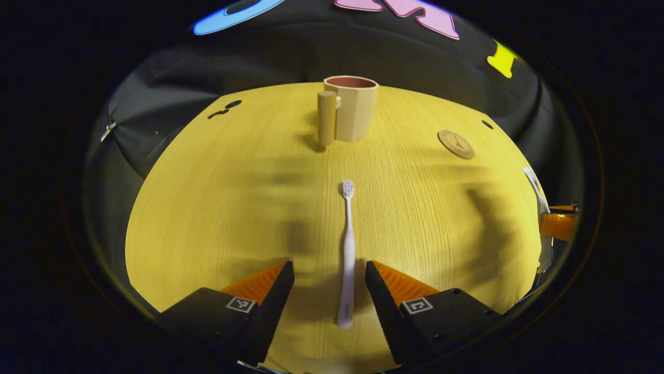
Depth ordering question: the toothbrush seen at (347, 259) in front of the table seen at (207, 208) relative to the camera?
yes
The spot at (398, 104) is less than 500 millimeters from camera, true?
yes
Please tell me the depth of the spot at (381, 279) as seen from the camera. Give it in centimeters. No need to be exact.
The distance from the camera to the spot at (381, 279) is 11 centimeters.
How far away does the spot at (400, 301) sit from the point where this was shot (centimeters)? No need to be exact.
Seen from the camera, the spot at (400, 301) lies at a depth of 7 centimeters.
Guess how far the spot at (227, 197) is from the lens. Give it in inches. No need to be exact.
In this image, the depth of the spot at (227, 197) is roughly 7 inches.
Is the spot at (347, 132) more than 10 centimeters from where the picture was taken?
yes
